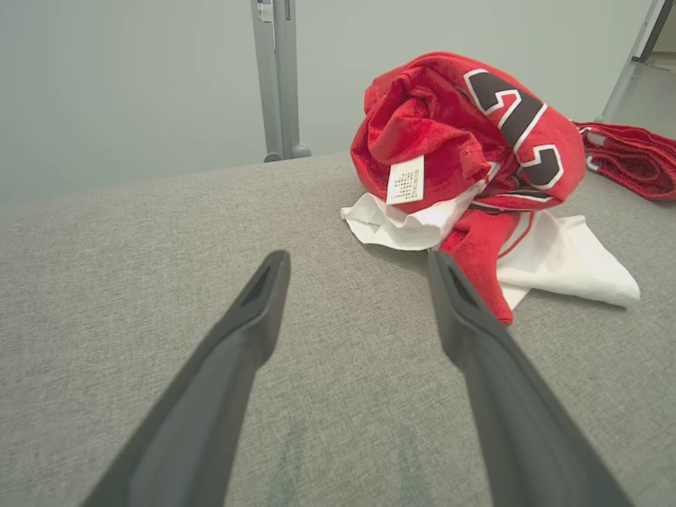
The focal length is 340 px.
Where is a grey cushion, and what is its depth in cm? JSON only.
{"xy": [68, 293], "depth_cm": 19.5}
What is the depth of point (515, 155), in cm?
20.8
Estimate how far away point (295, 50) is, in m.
0.515
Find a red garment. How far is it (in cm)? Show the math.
Pixel: (662, 167)
Edges: (650, 199), (670, 139)
Apparent size = sqrt((670 - 650)**2 + (199 - 139)**2) = 63 px
Actual size ~ 6.0 cm
Depth = focal length * actual size / apparent size = 340 * 6.0 / 63 = 32.4 cm
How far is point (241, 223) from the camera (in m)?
0.262
